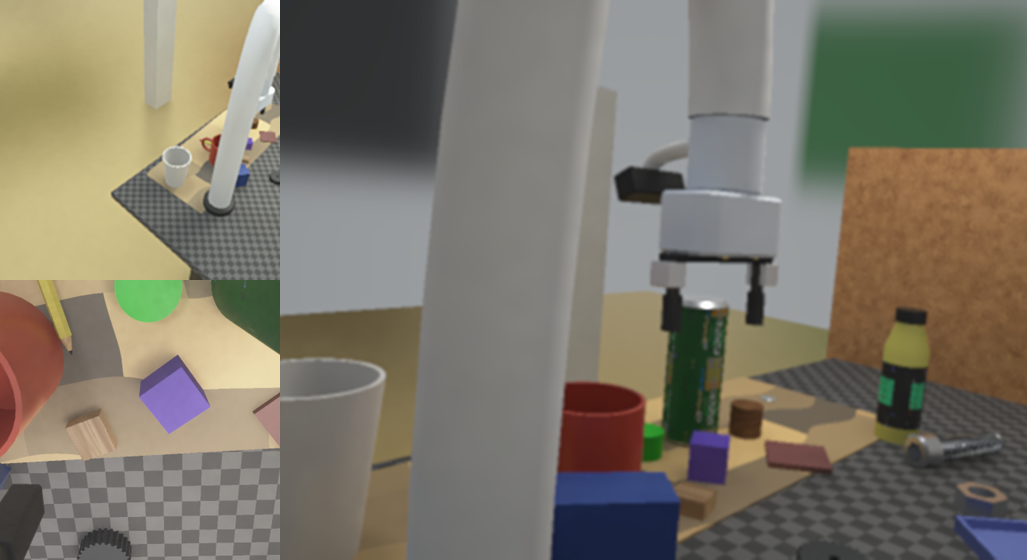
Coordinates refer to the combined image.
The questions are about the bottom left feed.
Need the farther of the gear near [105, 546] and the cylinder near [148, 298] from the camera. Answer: the gear
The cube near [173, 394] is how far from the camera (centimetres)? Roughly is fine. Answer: around 20 cm
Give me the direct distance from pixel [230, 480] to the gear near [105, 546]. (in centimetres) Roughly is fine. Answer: around 11 cm
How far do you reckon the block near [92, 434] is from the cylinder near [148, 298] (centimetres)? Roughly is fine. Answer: around 10 cm
